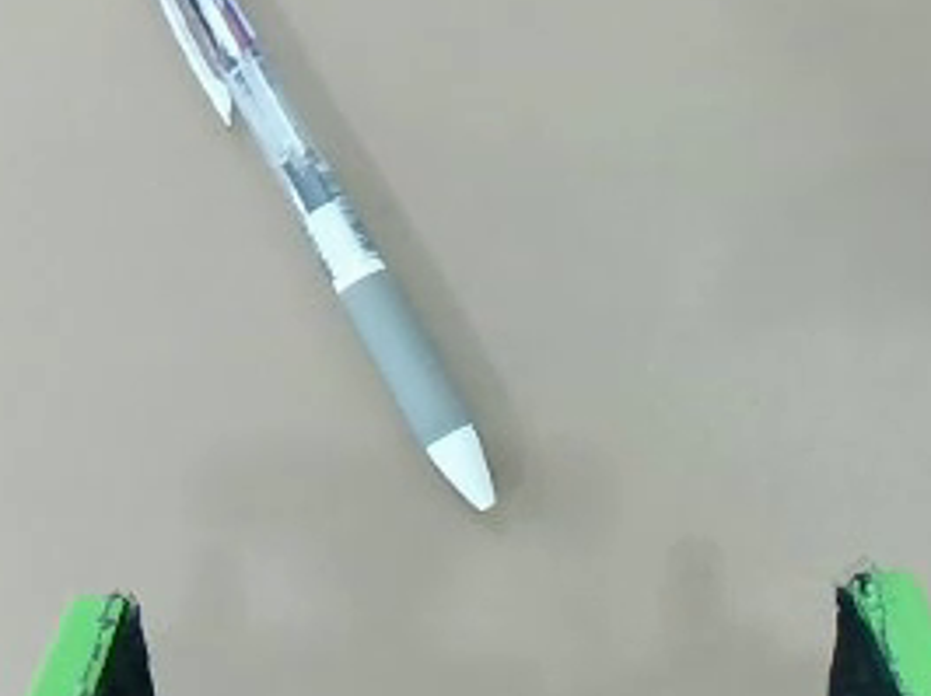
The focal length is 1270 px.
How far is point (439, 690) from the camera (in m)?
0.24
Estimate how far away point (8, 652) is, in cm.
25.6
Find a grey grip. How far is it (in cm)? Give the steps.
Pixel: (376, 306)
Edge pixels: (364, 282), (445, 433)
Size in the image = sqrt((445 - 364)^2 + (433 - 282)^2) = 171 px
True size ≈ 3.3 cm
Depth = focal length * true size / size in the image = 1270 * 3.3 / 171 = 24.5 cm
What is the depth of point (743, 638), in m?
0.24
